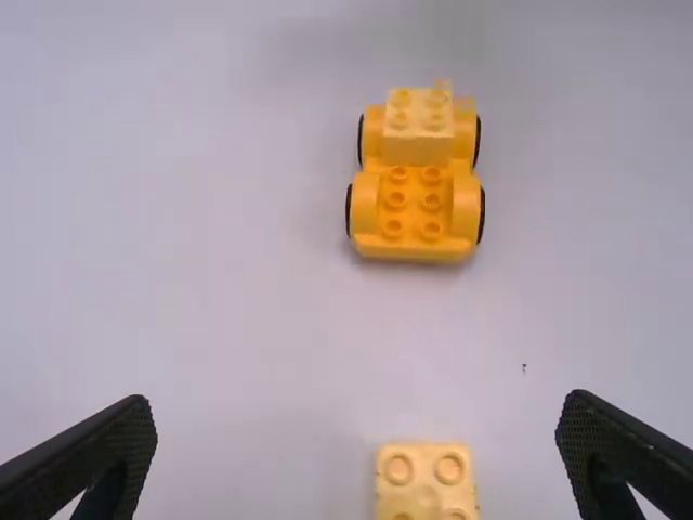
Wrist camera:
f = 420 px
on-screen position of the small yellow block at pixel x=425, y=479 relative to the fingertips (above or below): Below.
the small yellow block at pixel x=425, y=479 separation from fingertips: 6 centimeters.
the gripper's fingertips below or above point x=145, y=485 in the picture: Above.
